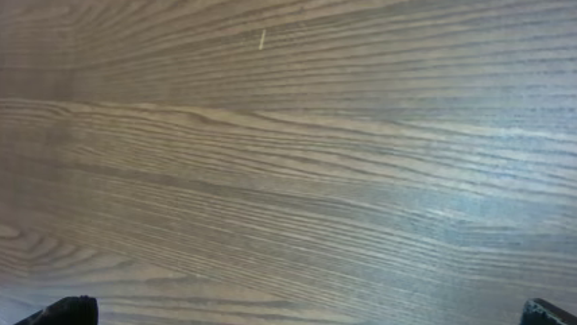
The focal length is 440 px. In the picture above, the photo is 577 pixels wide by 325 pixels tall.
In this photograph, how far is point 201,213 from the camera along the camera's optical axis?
43.0cm

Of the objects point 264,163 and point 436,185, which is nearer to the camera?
point 436,185

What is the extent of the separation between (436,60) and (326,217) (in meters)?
0.159

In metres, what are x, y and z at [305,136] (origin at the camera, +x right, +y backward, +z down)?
(0.016, -0.393, -0.023)

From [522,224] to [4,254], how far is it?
576mm

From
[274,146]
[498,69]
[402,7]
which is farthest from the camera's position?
[274,146]

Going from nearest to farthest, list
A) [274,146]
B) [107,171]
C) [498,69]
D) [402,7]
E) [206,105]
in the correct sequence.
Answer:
[498,69] → [402,7] → [274,146] → [206,105] → [107,171]

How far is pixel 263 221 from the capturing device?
0.401m

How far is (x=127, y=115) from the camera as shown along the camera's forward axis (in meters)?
0.490

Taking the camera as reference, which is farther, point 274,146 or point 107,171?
point 107,171

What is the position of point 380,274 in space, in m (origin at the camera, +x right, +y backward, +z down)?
(0.074, -0.349, 0.090)

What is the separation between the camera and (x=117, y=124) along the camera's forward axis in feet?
1.620

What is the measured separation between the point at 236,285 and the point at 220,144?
13.4 centimetres

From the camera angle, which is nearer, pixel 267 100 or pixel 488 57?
pixel 488 57

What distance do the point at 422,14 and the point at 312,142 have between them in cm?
14.3

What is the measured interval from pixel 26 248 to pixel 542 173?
0.555 metres

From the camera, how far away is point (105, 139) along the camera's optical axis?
499 mm

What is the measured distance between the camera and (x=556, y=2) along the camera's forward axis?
1.045 ft

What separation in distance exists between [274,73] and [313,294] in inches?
8.05

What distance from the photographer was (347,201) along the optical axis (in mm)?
369

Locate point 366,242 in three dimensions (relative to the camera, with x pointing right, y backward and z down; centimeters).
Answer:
(6.4, -35.7, 6.5)

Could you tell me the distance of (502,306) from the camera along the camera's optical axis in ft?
1.012

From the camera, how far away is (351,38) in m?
0.387
